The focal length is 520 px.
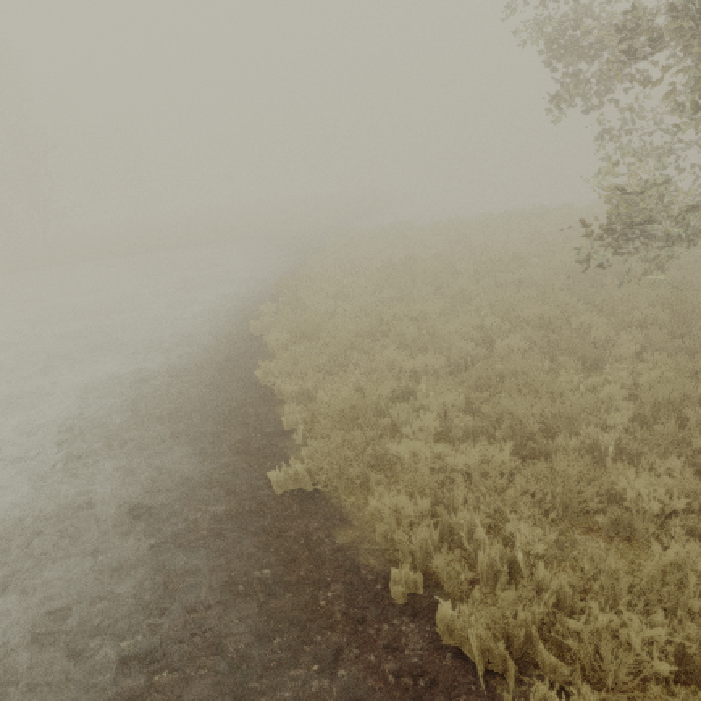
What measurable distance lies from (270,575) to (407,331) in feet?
17.8

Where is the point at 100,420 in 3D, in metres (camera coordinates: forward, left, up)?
(8.29, 4.22, -1.18)

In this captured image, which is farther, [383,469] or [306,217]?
[306,217]

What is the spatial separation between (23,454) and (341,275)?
9561mm

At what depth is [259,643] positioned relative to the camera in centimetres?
409

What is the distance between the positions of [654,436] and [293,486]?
384 centimetres

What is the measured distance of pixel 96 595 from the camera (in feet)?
15.4

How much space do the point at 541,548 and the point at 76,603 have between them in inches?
162

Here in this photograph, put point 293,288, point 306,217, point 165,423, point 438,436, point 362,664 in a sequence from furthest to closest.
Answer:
point 306,217
point 293,288
point 165,423
point 438,436
point 362,664

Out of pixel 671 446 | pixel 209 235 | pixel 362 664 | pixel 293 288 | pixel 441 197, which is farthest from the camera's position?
pixel 441 197

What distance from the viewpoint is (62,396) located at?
31.3ft

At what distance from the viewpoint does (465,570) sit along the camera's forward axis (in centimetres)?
431

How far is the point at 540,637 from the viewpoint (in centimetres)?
401

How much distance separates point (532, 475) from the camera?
549cm

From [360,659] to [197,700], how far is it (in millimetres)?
1218

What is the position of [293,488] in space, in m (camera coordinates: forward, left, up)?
(5.98, 0.70, -1.60)

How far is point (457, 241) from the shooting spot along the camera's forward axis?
18.1 m

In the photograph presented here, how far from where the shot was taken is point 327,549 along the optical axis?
198 inches

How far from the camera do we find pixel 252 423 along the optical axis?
7628mm

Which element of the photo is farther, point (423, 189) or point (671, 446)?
point (423, 189)

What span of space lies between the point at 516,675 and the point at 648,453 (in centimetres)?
289

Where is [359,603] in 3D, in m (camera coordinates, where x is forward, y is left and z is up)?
(4.40, -0.05, -2.11)

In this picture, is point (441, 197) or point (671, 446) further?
point (441, 197)
